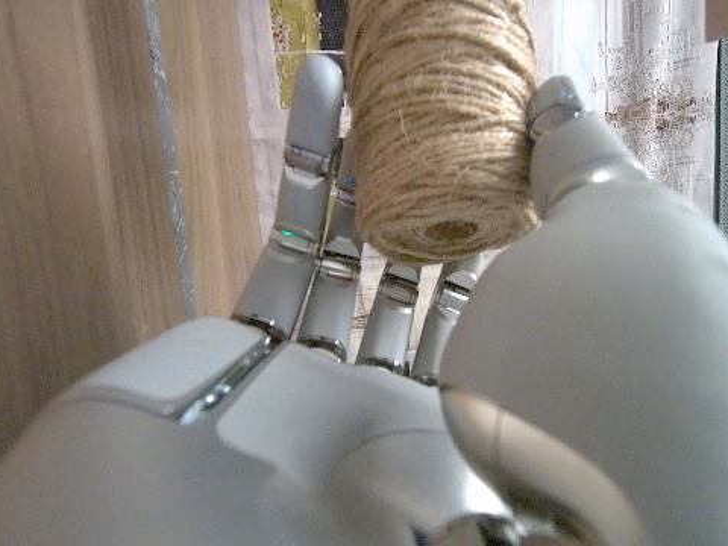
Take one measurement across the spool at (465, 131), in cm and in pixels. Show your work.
True span ≈ 5.1 cm
Edges: (351, 133), (527, 131)
Apparent span = √((527 − 351)² + (133 − 131)²) = 176 px
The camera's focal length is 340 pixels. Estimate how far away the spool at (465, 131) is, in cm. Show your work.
Distance = focal length × true span / apparent span = 340 × 5.1 / 176 = 9.9 cm
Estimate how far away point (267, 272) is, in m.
0.098
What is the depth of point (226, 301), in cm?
34.9
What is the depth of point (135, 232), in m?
0.204
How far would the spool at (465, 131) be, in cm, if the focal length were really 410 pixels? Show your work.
Distance = focal length × true span / apparent span = 410 × 5.1 / 176 = 11.9 cm
